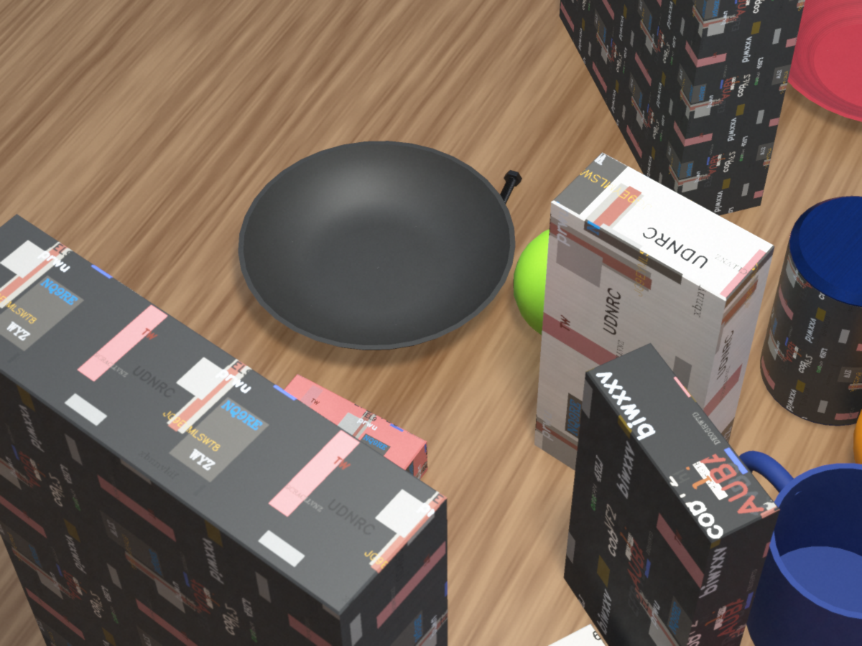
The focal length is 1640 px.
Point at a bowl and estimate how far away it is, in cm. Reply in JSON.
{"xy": [376, 245], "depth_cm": 96.8}
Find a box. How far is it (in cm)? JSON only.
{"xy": [641, 293], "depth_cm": 73.2}
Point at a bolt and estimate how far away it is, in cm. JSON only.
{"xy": [510, 184], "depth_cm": 99.2}
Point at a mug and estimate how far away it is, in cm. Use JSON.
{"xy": [811, 557], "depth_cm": 83.5}
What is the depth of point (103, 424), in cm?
56.2
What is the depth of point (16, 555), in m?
0.731
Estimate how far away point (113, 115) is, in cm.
104.3
